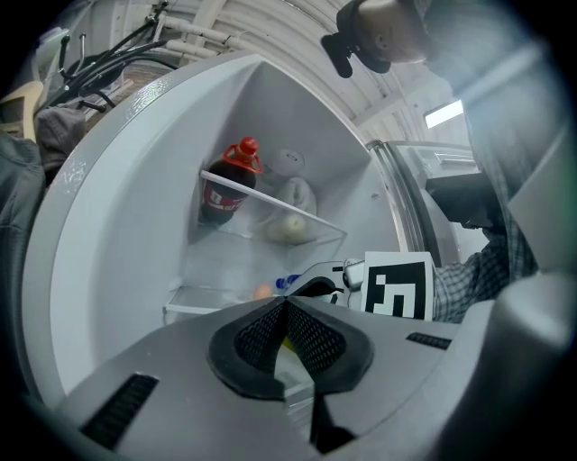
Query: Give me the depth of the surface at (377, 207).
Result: 340 millimetres.
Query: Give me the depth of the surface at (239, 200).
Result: 281 millimetres.
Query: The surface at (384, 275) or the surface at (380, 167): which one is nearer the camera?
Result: The surface at (384, 275).
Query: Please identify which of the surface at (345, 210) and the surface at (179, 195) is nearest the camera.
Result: The surface at (179, 195).
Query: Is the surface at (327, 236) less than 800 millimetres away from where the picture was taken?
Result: Yes.
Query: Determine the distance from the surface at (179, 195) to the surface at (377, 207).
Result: 435 millimetres.
